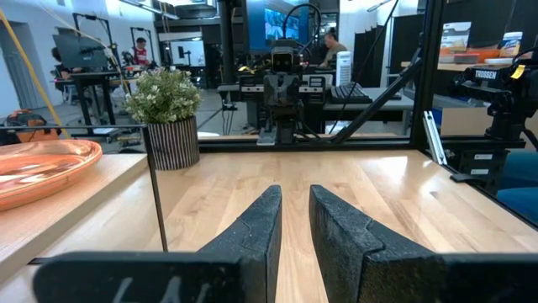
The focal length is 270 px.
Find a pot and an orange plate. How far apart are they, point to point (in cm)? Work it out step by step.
Pot: pixel (172, 144), depth ≈ 64.9 cm
Orange plate: pixel (38, 168), depth ≈ 26.2 cm
Offset across the image ≈ 3.8 cm
Depth offset = 64.9 - 26.2 = 38.7 cm
Distance = √(offset across the image² + depth offset²) = √(3.8² + 38.7²) = 38.9 cm
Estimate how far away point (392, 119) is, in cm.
108.5
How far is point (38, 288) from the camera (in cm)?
3.6
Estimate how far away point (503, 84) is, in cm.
71.8
